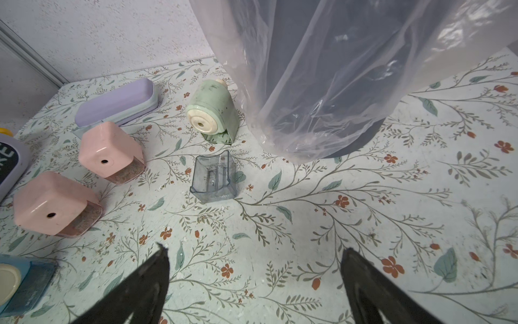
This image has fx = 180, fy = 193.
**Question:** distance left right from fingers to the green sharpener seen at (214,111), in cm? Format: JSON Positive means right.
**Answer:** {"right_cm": -6.2}

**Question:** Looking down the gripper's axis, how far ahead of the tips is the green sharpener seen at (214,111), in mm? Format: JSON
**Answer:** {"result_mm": 194}

